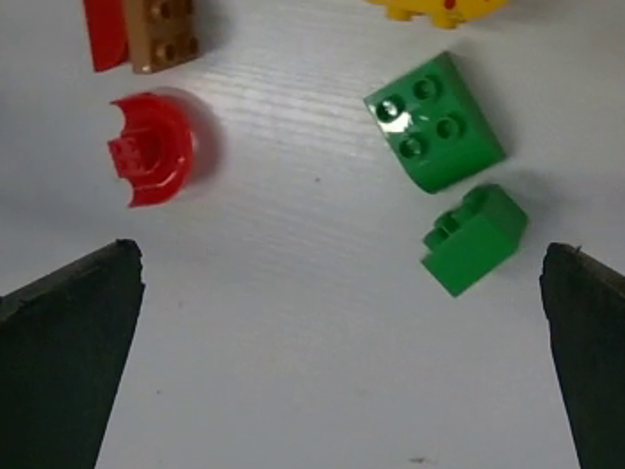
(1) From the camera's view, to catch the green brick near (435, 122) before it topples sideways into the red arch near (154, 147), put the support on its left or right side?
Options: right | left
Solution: left
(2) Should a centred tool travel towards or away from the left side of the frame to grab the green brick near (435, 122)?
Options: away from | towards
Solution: away from
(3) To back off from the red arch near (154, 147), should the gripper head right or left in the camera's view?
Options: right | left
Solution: right
